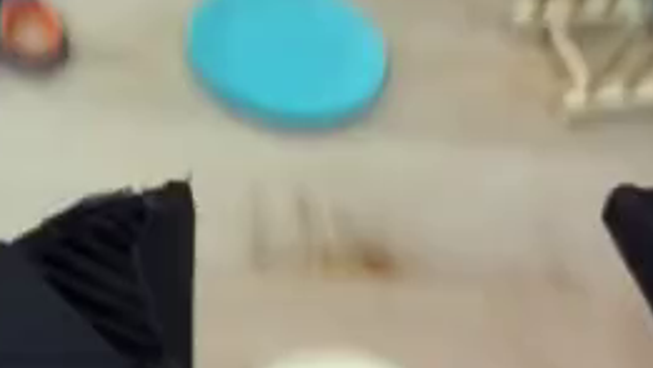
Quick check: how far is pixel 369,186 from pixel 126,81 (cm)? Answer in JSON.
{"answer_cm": 14.2}
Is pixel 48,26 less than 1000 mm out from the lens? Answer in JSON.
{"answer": true}
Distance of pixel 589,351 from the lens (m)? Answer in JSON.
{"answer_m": 0.457}
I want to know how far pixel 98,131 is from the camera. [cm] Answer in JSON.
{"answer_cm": 45.9}
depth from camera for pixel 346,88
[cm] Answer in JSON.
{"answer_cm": 51.0}
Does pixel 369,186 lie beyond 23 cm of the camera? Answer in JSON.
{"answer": true}
